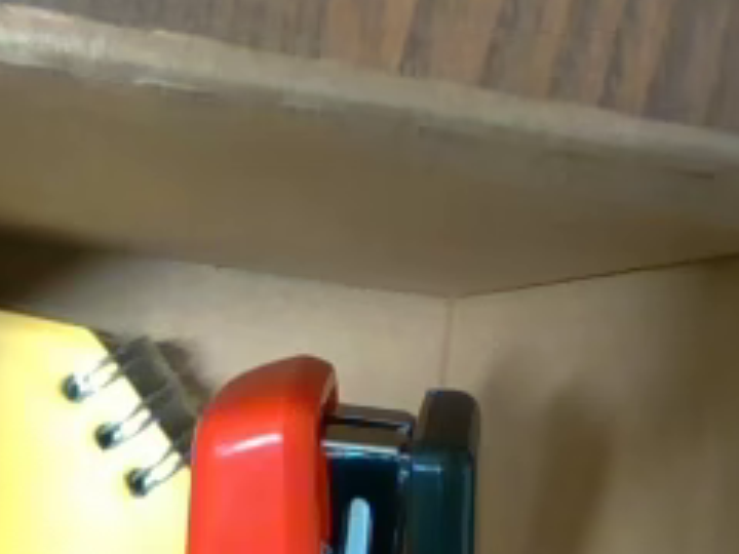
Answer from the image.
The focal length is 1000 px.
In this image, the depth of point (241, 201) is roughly 4.2 in.
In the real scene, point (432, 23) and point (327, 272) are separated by 2.1 in, point to point.
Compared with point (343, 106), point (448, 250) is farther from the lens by 2.2 in.
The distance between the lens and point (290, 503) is 2.9 in.
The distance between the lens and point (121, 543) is 5.9 in.
